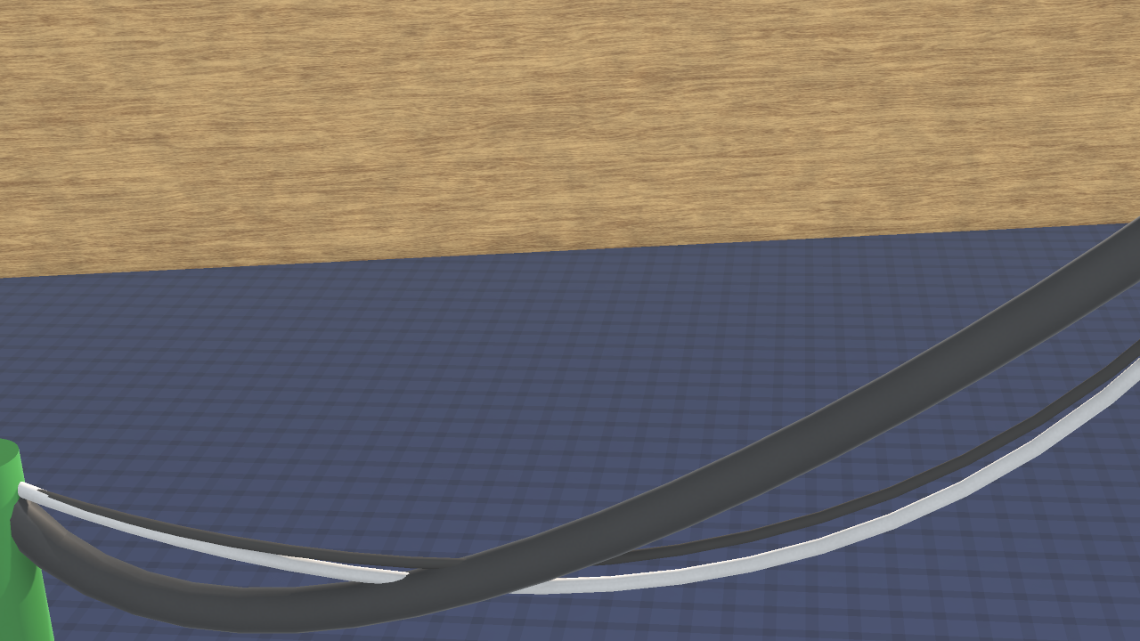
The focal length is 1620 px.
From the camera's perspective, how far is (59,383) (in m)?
2.974

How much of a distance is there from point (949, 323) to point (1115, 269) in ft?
9.070

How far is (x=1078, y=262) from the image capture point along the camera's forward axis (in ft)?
1.240

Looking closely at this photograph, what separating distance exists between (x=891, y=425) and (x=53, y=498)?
0.719 feet

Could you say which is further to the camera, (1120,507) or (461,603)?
(1120,507)

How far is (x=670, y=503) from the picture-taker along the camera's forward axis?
0.409 m

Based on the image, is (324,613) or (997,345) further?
(324,613)

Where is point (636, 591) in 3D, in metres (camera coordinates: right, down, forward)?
(0.091, 0.373, 2.234)

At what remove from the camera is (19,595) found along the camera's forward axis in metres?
0.437

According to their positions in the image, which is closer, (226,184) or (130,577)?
(130,577)

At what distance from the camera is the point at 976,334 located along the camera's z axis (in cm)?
38.5

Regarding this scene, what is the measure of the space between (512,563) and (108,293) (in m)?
3.131

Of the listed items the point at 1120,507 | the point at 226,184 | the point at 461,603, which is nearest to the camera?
the point at 461,603

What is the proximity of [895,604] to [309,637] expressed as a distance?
78.5 cm

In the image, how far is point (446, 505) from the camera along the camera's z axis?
248.5 cm

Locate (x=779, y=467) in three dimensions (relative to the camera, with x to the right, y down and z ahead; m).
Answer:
(0.052, 0.036, 0.400)

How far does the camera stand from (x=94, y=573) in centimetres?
43.4

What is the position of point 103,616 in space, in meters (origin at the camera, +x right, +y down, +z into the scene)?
(-0.640, 0.406, 2.228)

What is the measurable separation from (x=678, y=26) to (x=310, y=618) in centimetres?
302.3

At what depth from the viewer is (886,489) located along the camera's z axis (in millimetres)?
406

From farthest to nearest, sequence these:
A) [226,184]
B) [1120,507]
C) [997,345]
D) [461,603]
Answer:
[226,184] > [1120,507] > [461,603] > [997,345]

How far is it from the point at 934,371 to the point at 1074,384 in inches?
100.00

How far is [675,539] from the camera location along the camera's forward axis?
236.3 cm
